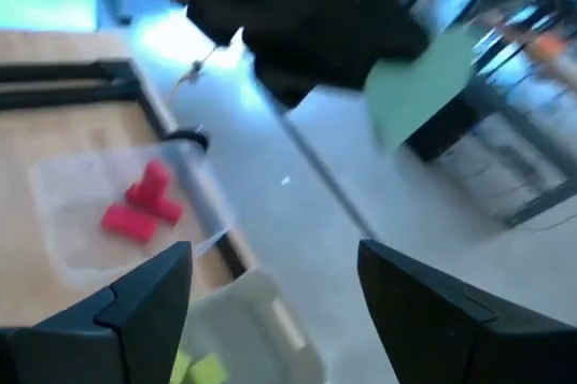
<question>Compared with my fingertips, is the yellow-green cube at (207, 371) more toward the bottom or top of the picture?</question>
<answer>bottom</answer>
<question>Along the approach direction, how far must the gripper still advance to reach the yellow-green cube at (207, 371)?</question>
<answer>17.4 cm</answer>
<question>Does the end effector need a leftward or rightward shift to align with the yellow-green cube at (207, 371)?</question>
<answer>left</answer>
